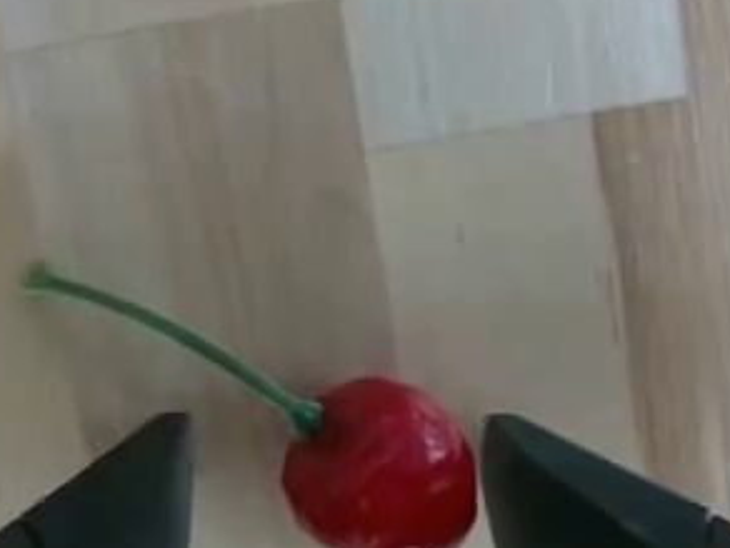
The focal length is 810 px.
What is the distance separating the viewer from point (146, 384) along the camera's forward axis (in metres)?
0.106

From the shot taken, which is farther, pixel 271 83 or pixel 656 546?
pixel 271 83

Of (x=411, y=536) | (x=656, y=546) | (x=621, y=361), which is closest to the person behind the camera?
(x=656, y=546)

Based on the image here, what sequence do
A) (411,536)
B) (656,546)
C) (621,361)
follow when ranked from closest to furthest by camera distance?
1. (656,546)
2. (411,536)
3. (621,361)

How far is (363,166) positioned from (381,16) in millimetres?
19

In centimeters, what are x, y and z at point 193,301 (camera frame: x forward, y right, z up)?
(10.6, -2.3, -0.4)

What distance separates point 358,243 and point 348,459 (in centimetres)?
2.9

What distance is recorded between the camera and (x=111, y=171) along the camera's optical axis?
102mm

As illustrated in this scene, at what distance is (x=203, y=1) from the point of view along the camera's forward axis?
0.334 feet

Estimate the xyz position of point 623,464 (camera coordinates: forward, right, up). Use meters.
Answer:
(0.116, 0.036, -0.027)

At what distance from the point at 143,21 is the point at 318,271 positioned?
1.52 inches

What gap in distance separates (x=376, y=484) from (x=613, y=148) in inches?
2.14

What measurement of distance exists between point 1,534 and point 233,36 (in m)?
0.065

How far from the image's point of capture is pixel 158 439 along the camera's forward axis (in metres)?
0.093

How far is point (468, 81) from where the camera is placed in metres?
0.108

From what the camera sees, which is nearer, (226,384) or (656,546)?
(656,546)

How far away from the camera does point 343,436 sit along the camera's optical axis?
3.81 inches

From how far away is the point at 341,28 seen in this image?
0.105 meters

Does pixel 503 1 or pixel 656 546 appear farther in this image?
pixel 503 1

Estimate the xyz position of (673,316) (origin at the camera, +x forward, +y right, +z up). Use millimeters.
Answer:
(115, 42, -6)

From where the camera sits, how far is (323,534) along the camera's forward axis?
0.315 ft

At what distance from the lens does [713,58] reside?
0.369ft

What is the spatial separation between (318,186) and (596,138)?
0.037 m
